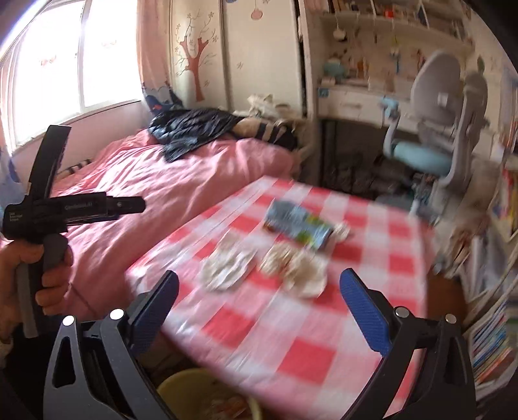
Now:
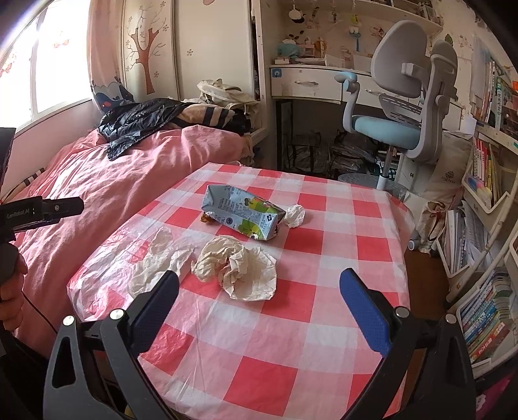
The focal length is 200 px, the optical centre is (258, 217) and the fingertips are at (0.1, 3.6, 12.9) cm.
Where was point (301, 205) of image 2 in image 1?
[346, 223]
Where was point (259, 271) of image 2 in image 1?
[311, 274]
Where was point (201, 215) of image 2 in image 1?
[263, 223]
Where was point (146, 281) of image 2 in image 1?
[213, 274]
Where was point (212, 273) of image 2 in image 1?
[276, 272]
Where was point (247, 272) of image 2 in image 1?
[302, 273]
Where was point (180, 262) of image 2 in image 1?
[246, 261]
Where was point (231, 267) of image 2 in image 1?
[291, 268]
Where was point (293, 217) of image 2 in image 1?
[340, 232]
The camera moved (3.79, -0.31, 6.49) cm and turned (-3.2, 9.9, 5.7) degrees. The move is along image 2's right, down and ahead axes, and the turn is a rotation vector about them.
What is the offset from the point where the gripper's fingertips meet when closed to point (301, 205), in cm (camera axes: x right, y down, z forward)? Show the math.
Same point in image 1: (346, 223)
Lens distortion: small
Corrected for the turn = (346, 223) rotated by (3.2, -9.9, -5.7) degrees = (307, 205)
Shift in x = 307 - 301 = 6 px, too small to triangulate
Estimated depth ≈ 34.2 cm
Right of the camera = (x - centre x) × depth / focal length = (301 - 258) × 34.2 / 200 = 7.4 cm
Down from the camera = (y - centre y) × depth / focal length = (205 - 217) × 34.2 / 200 = -2.1 cm
Offset = (right, down, depth) - fingertips = (7.4, -2.1, 34.2) - (0.1, 3.6, 12.9) = (7.3, -5.7, 21.3) cm
Between the fingers? no
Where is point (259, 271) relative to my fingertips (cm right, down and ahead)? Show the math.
Same point in image 1: (311, 274)
Lens distortion: too large to triangulate
Estimated depth ≈ 23.7 cm
Right of the camera ≈ 0.1 cm
Down from the camera ≈ 6.7 cm
Offset = (right, down, depth) - fingertips = (0.1, 6.7, 23.7) - (0.1, 3.6, 12.9) = (0.0, 3.1, 10.8) cm
Between the fingers? no
